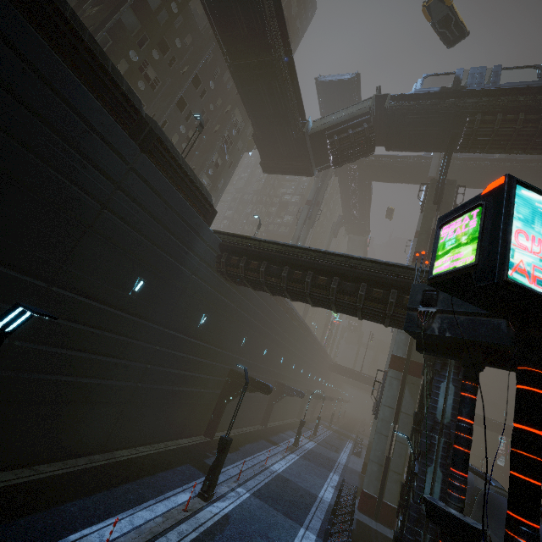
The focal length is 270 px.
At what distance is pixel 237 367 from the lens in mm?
22219

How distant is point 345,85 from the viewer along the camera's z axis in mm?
34594

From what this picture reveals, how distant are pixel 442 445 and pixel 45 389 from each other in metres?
14.3

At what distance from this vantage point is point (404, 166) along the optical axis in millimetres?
42469

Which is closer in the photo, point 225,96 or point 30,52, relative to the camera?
point 30,52

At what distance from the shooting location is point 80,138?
8.79 meters

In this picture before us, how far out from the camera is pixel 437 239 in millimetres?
4203

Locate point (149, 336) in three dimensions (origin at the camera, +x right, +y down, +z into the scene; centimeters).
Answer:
(-589, 318, 1314)

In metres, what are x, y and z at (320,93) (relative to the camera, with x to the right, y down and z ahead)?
(6.71, -24.02, 36.69)

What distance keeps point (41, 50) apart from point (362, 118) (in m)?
23.7

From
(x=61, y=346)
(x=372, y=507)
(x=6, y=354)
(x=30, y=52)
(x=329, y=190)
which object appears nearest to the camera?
(x=30, y=52)

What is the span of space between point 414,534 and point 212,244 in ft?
49.1

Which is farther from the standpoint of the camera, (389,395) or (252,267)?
(389,395)

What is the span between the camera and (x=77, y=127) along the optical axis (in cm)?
866

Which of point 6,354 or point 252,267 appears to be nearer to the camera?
point 6,354

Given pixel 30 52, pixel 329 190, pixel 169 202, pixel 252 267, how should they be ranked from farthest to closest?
pixel 329 190
pixel 252 267
pixel 169 202
pixel 30 52

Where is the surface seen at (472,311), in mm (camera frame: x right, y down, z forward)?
(4192, 835, 5625)

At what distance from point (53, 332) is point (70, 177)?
525cm

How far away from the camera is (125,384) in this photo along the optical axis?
1249cm

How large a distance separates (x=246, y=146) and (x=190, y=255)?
25.9m

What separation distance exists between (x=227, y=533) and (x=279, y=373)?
22.1 m

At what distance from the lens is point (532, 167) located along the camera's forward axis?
117 feet

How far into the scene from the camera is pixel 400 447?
58.7 ft
